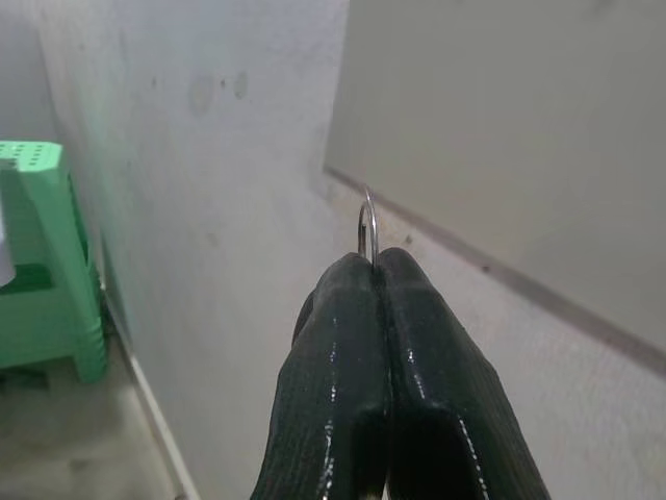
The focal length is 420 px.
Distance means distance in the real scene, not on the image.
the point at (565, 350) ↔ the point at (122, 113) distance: 84 cm.
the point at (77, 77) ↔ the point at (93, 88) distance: 16 cm.
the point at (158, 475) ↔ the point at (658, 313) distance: 102 cm.
